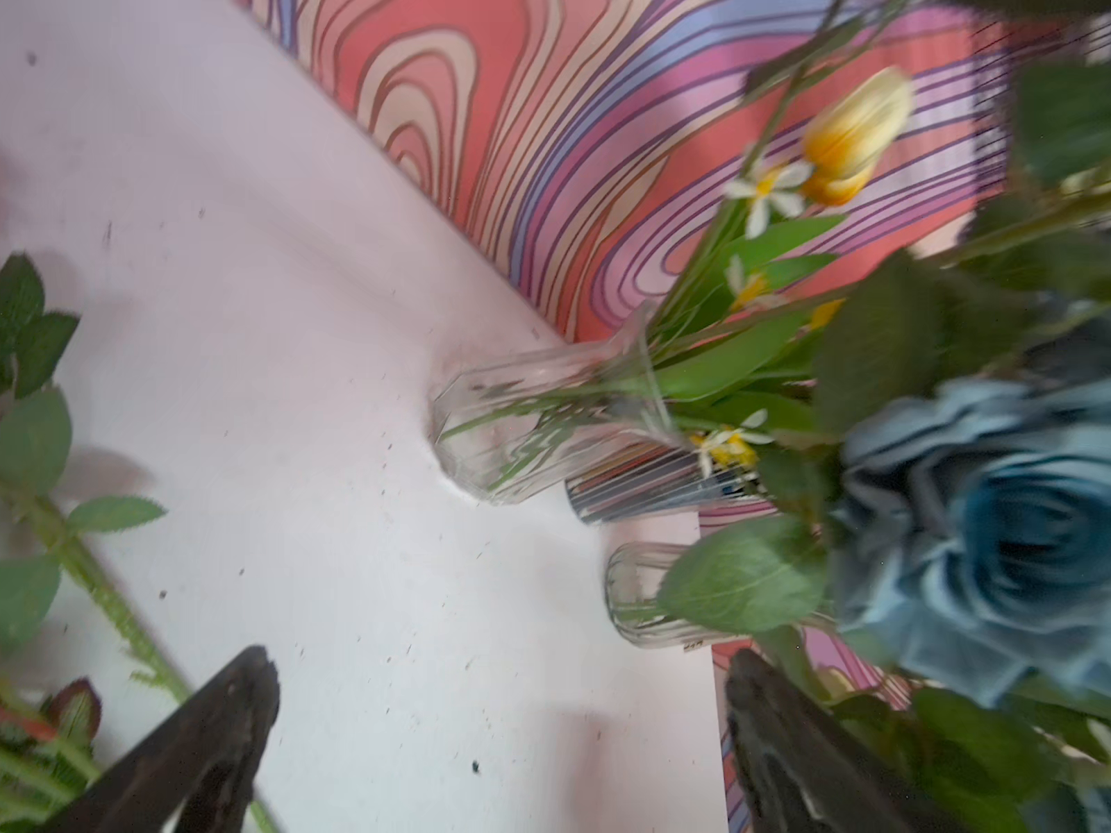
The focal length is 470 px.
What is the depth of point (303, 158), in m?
0.343
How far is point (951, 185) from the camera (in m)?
0.420
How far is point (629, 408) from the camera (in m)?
0.279
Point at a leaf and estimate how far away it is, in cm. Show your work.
Location: (746, 582)
Endpoints: (725, 527), (758, 632)
Apparent size = sqrt((758 - 725)**2 + (632 - 527)**2) = 110 px
Physical size ~ 3.5 cm
Depth = focal length * physical size / apparent size = 470 * 3.5 / 110 = 15.0 cm
